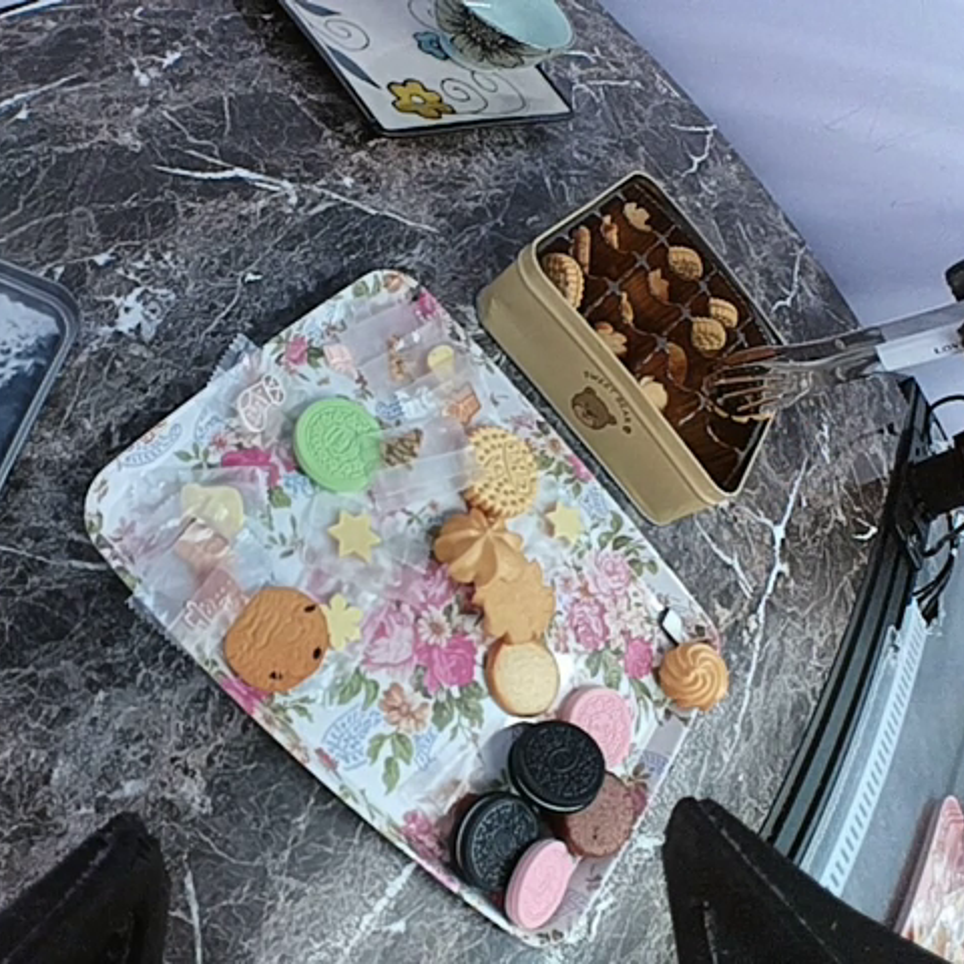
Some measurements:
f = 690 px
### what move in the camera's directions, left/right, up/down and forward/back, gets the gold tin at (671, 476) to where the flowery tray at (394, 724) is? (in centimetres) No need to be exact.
left: 15 centimetres, down: 11 centimetres and back: 8 centimetres

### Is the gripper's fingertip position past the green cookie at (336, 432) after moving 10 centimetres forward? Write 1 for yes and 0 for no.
0

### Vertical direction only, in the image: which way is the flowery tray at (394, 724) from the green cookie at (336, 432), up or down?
down

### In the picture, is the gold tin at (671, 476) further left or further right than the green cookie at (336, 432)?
right

